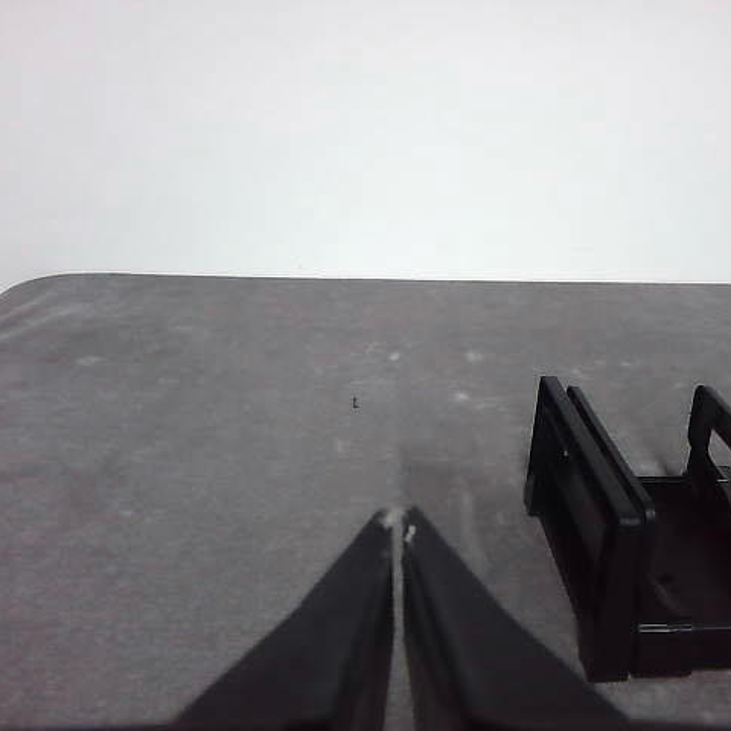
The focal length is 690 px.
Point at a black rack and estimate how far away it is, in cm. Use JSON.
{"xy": [710, 567], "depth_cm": 33.1}
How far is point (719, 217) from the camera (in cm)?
72.6
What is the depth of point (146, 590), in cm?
31.7
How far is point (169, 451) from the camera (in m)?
0.421
